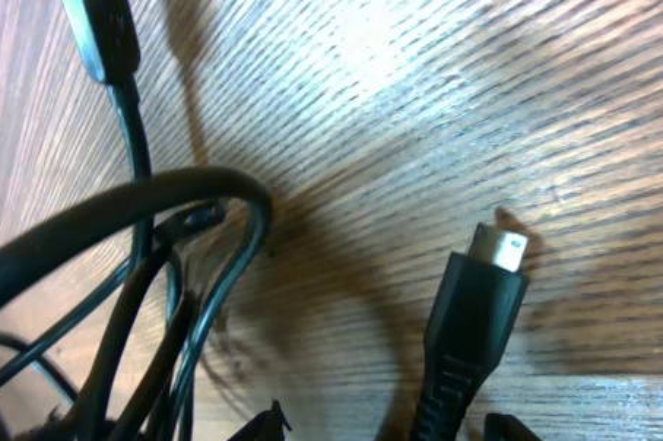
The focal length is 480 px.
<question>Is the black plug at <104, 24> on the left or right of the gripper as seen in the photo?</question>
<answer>Left</answer>
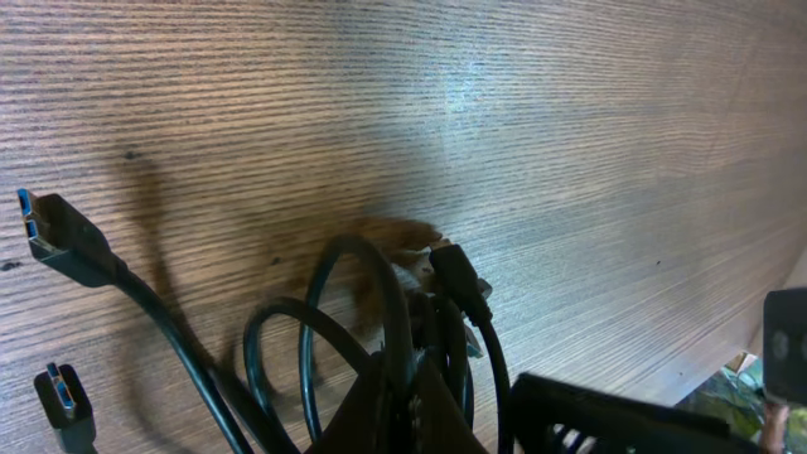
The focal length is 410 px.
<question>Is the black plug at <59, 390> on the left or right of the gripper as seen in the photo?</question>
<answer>Left</answer>
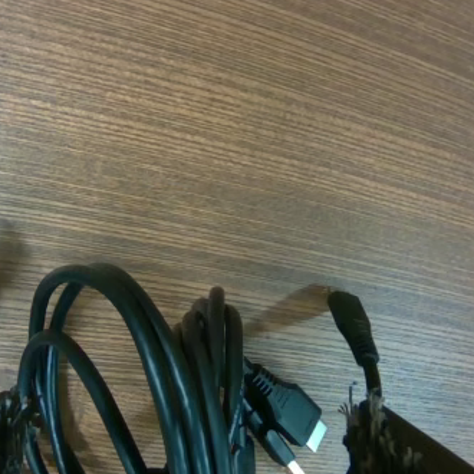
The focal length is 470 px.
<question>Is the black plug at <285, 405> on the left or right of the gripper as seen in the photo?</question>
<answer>Right</answer>
